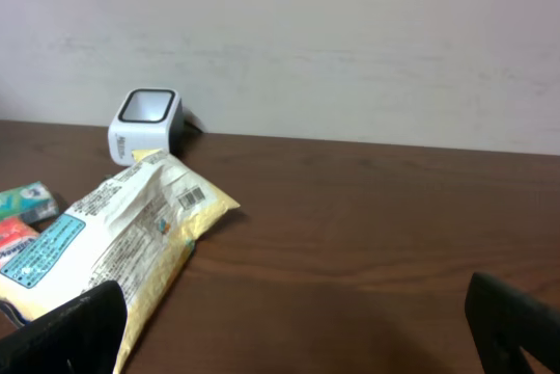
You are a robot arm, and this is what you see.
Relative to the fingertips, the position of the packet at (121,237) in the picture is higher.
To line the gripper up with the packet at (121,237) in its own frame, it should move 14 cm to the left and 8 cm down.
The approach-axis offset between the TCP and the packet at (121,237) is 16 cm.
